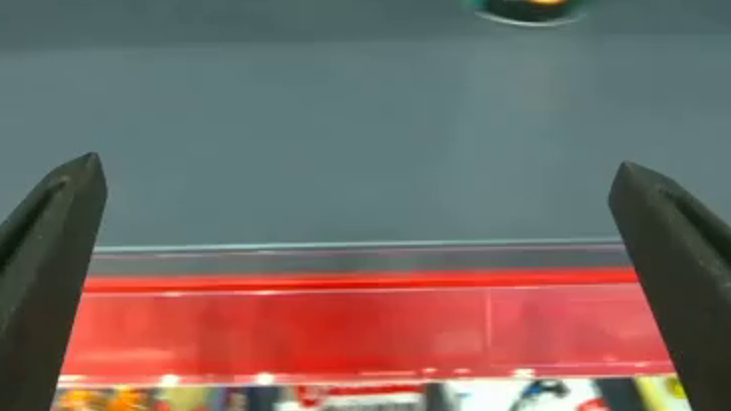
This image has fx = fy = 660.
Query: ok so the point at column 181, row 23 and the point at column 27, row 347, which one is further away from the camera in this shot
Reply in plain English.
Result: The point at column 181, row 23, it's more distant.
Query: checking depth order, the point at column 701, row 129 or the point at column 223, row 317 nearer the camera? Reply in plain English.
Result: The point at column 223, row 317 is nearer the lens.
Query: From where this photo was taken, how far away is the point at column 549, row 363, in cm? Reply in plain English.
Result: Somewhere near 19.5 cm.
Query: need distance the point at column 223, row 317 to the point at column 701, row 129
(Unit: cm) Reply in plain English.
Result: 16.2 cm
Query: What distance is there between the point at column 181, row 321 and the point at column 549, row 363, in cm? Reply in plain English.
Result: That's roughly 10.7 cm.
